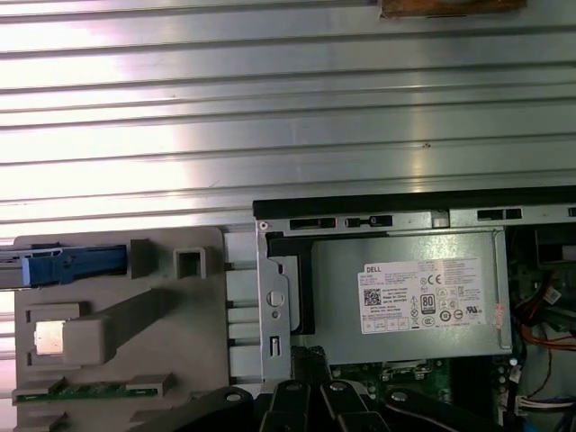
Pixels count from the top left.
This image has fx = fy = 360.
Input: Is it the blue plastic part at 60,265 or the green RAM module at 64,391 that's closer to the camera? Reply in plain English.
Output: Comparing the blue plastic part at 60,265 with the green RAM module at 64,391, the nearer to the camera is the blue plastic part.
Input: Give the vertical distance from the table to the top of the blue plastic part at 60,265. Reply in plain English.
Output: The top of the blue plastic part at 60,265 is 16.2 centimetres above the table.
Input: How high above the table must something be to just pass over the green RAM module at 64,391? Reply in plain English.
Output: The top of the green RAM module at 64,391 is 2.7 centimetres above the table.
